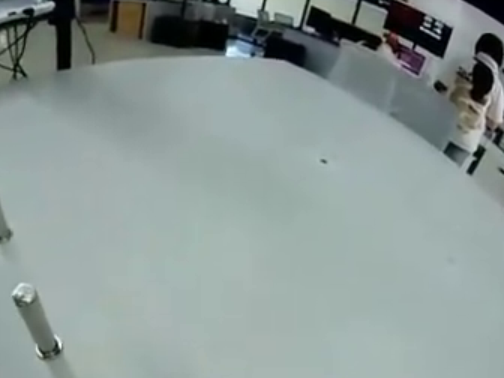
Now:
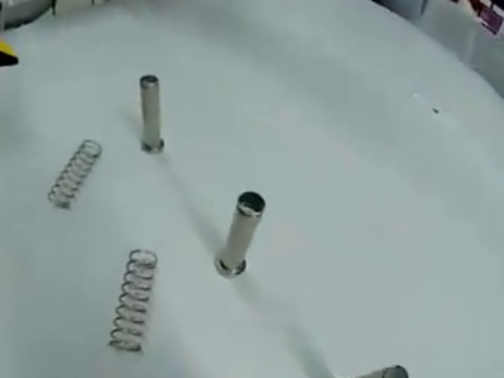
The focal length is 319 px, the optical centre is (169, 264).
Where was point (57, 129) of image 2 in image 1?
out of view
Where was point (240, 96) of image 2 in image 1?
[100, 178]
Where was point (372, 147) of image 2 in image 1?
[235, 214]
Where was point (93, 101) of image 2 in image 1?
out of view
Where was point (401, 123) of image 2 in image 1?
[279, 183]
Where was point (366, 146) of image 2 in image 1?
[228, 213]
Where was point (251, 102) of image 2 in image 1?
[109, 183]
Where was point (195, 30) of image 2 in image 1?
[83, 111]
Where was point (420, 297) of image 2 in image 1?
[276, 367]
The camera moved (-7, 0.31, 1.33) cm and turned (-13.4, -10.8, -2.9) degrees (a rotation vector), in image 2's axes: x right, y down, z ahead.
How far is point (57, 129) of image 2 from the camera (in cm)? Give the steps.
In image 1: out of view, so can't triangulate
Depth by eye ≈ 23.5 cm
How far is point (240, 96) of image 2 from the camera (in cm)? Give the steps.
In image 1: (100, 178)
Lens distortion: too large to triangulate
Depth by eye ≈ 25.3 cm
